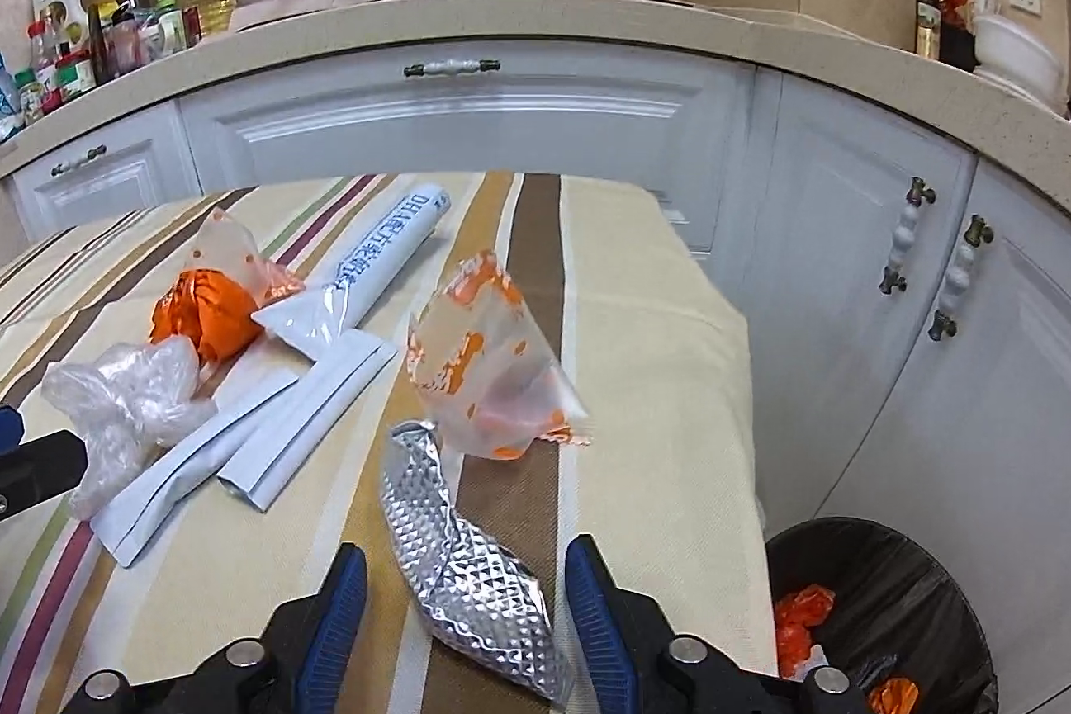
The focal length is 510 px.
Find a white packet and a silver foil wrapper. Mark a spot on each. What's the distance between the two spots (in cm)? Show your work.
White packet: pixel (308, 319), depth ≈ 20.2 cm
Silver foil wrapper: pixel (478, 595), depth ≈ 11.5 cm
Gap across the image ≈ 10.9 cm
Depth gap = 20.2 − 11.5 = 8.7 cm
Straight-line distance = √(gap across the image² + depth gap²) = √(10.9² + 8.7²) = 13.9 cm
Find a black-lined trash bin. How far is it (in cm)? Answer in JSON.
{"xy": [863, 636], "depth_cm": 30.6}
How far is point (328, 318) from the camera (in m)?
0.204
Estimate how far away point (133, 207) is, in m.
0.613
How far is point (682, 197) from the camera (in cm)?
64.2
